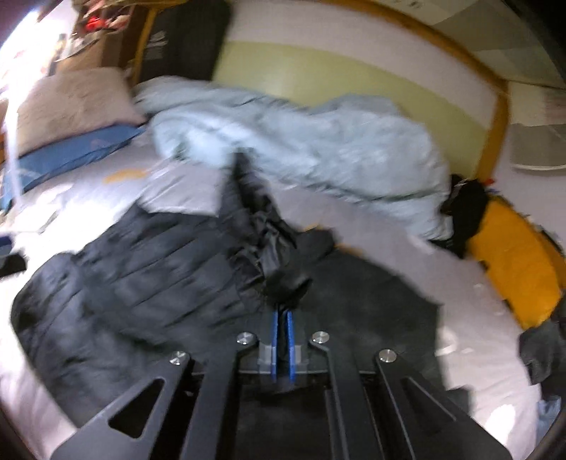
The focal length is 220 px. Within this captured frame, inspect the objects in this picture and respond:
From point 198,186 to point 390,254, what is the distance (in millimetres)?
500

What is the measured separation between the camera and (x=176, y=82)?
2.097ft

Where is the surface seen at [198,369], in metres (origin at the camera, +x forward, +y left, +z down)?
(0.064, 0.030, 0.047)

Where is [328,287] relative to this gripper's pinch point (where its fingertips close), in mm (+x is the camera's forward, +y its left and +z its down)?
(166, -65, 31)

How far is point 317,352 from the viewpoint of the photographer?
0.07 m

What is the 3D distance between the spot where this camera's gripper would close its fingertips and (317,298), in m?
0.16

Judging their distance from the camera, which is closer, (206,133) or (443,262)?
(443,262)

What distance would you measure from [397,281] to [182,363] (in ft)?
1.12

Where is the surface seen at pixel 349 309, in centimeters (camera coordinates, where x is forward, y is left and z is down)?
(26.1, -8.8, 9.0)

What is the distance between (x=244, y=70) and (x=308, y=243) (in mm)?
948

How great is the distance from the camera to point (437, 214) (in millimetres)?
550

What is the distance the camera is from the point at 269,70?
2.553ft

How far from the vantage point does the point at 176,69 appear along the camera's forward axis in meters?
0.76

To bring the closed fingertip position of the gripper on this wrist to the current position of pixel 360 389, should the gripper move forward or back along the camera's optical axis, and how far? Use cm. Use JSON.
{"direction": "back", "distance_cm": 7.9}

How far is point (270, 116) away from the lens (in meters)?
0.66

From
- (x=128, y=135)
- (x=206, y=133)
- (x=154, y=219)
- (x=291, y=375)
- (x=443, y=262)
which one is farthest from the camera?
(x=128, y=135)

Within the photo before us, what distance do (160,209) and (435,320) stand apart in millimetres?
542

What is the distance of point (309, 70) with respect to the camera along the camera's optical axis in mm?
748

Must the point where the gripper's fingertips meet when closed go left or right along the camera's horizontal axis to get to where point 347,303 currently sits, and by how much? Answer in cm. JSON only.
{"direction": "right", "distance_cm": 8.8}

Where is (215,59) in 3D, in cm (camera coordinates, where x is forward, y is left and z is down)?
(75.9, 32.6, -88.2)

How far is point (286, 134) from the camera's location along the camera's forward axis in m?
0.64

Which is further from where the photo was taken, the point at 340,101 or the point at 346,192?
the point at 340,101

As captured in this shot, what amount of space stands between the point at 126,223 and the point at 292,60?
954 mm

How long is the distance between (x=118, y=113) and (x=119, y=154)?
20.2cm

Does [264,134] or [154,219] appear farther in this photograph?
[264,134]

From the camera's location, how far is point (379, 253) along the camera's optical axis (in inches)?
17.21

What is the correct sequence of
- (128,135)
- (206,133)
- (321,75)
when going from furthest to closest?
(321,75) → (128,135) → (206,133)
